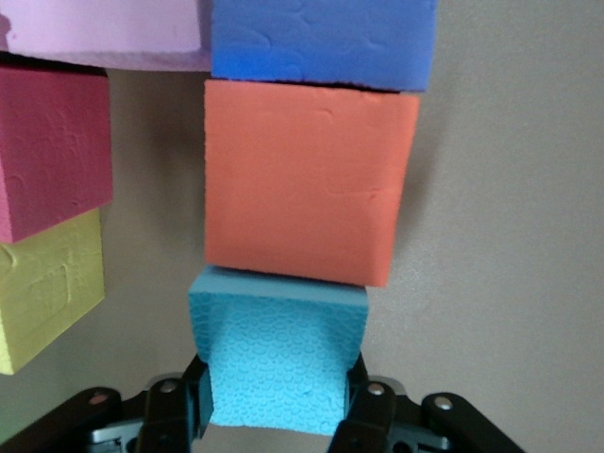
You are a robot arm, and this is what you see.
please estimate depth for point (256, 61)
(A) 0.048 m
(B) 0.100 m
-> B
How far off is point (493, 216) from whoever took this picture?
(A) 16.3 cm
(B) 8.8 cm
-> A
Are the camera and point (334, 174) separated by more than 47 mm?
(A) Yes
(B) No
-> A
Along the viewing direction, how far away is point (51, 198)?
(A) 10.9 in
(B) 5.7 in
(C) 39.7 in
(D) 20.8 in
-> B
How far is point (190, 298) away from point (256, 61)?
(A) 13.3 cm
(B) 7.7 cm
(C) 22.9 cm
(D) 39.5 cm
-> B
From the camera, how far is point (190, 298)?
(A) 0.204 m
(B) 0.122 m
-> B
